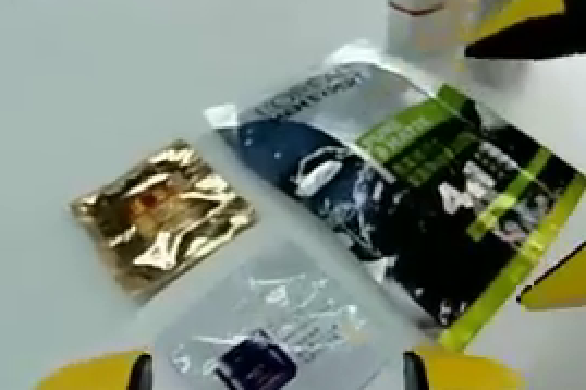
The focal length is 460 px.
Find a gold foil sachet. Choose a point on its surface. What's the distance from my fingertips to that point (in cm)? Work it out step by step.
Where the fingertips would meet: pixel (257, 337), depth ~ 12.4 cm
Gold foil sachet: pixel (164, 216), depth ~ 19.3 cm
Forward = object depth - fingertip depth = 19.3 - 12.4 = 6.9 cm
Right of the fingertips ~ -4.1 cm
Down from the fingertips ~ -2.6 cm
Distance = sqrt(forward**2 + right**2 + down**2) = sqrt(6.9**2 + (-4.1)**2 + (-2.6)**2) = 8.4 cm
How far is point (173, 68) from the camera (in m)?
0.270
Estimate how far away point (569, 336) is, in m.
0.140
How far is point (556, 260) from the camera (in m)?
0.164
